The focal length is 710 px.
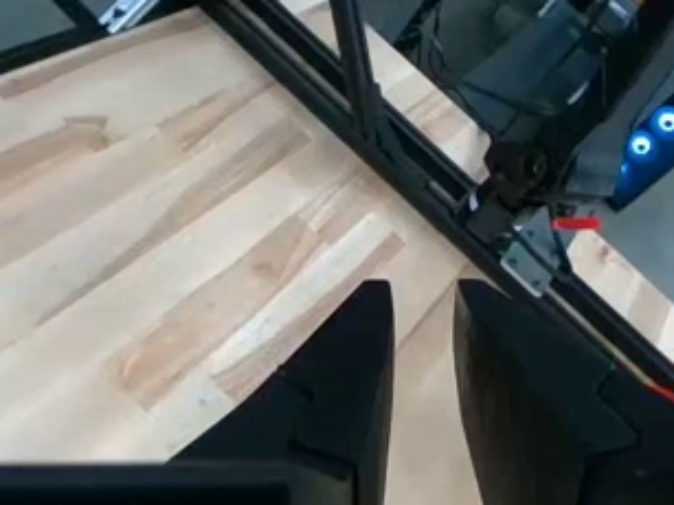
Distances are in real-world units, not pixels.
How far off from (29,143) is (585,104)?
1.451 ft

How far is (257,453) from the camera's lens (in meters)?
0.062

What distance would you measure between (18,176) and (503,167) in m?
0.405

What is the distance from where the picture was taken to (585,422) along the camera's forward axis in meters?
0.064

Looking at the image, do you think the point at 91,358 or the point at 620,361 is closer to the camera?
the point at 91,358

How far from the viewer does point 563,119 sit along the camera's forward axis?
0.602m

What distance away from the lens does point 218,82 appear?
667mm

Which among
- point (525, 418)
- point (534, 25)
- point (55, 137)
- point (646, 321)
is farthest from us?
point (534, 25)

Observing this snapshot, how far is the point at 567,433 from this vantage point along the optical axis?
63 millimetres

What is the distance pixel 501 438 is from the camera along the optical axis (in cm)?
8.2

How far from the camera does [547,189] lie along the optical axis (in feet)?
2.017

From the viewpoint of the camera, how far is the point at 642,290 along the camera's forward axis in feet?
2.540

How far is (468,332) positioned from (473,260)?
605mm

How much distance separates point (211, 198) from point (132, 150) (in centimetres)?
7.4

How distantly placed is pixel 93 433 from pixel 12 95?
274mm

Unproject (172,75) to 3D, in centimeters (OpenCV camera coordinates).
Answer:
(-14.9, -16.1, 64.6)

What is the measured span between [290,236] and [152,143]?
5.39 inches

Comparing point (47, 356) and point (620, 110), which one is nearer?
point (47, 356)

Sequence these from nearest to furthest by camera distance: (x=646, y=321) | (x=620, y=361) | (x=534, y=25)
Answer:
(x=620, y=361), (x=646, y=321), (x=534, y=25)

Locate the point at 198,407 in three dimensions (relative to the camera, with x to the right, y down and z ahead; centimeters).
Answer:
(-9.1, 10.2, 48.9)

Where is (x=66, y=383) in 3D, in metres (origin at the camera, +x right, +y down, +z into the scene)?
(-0.167, 0.080, 0.459)

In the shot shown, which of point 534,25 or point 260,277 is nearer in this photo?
point 260,277

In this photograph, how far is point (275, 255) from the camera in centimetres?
58.5
